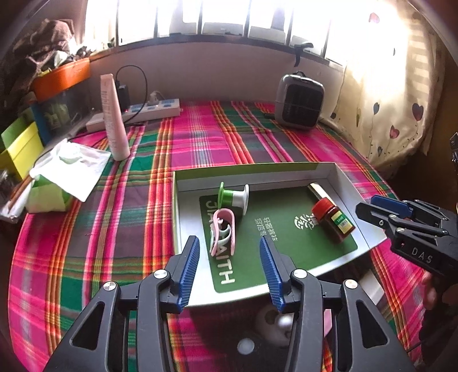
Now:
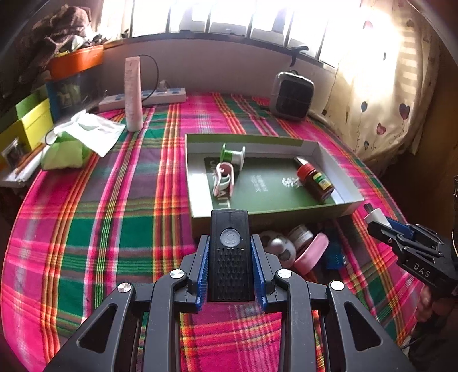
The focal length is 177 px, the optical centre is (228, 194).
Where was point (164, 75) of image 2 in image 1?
[154, 86]
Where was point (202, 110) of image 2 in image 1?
[198, 126]
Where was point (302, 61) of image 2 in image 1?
[307, 59]
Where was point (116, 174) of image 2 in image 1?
[101, 223]
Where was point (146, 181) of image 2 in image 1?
[132, 235]
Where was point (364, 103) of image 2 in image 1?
[376, 104]
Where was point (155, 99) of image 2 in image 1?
[145, 115]
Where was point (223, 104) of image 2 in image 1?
[223, 115]
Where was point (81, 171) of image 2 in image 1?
[66, 215]
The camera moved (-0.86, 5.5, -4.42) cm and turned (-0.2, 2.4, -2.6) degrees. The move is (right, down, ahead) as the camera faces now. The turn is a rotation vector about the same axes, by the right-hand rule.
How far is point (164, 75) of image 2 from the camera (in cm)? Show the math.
Match in image 1: (154, 86)
Lens distortion: too large to triangulate
Estimated depth ≈ 47.6 cm
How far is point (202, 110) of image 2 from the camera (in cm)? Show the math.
Match in image 1: (198, 126)
Lens distortion: too large to triangulate
Estimated depth ≈ 39.1 cm
